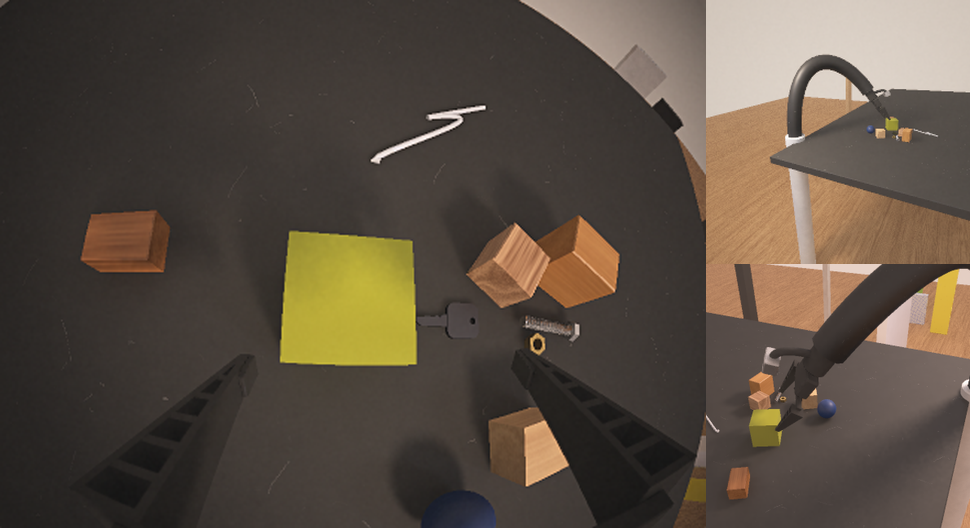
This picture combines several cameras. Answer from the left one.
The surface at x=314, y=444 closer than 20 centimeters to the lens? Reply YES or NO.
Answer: YES.
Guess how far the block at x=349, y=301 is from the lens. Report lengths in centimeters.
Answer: 11.6
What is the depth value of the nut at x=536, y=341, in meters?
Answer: 0.176
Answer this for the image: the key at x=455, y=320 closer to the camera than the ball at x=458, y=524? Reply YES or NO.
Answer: NO.
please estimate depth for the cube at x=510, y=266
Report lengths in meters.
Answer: 0.154
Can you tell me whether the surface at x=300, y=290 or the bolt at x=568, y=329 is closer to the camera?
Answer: surface at x=300, y=290
